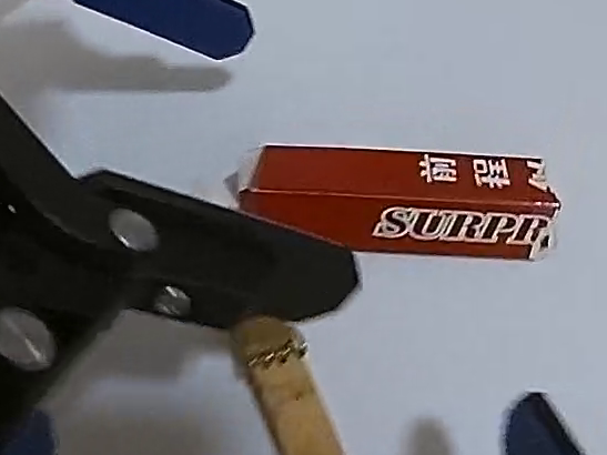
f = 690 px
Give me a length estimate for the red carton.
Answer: 8.3 cm.
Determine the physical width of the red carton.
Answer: 2.7 cm.
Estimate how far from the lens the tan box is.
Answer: 14.3 cm.
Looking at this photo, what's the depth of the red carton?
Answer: 16.7 cm.
